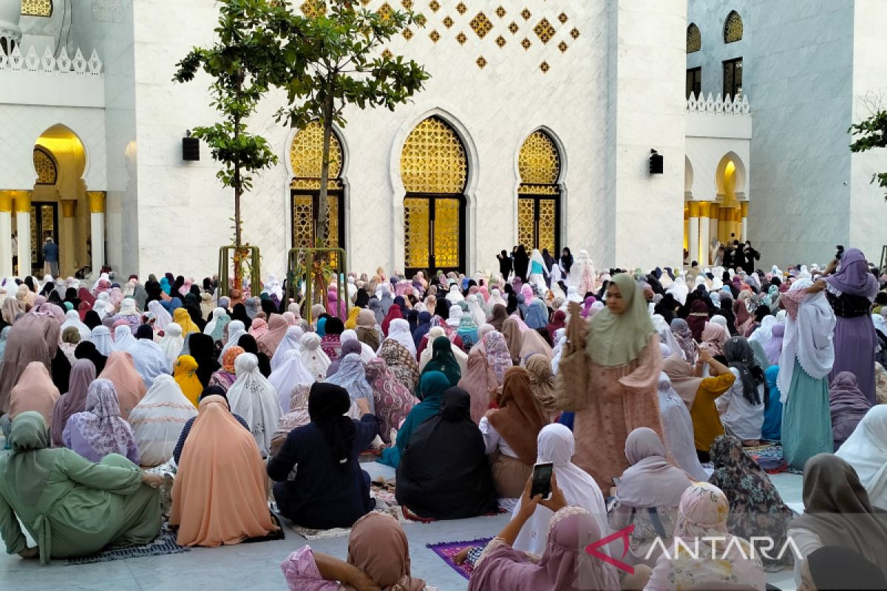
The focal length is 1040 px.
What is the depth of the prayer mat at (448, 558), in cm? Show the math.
Edge pixels: (426, 544), (486, 544)
Actual span ≈ 24.5 cm
Span in pixels = 486 - 426 = 60 px
Distance = focal length × actual span / span in pixels = 1040 × 24.5 / 60 = 424.7 cm
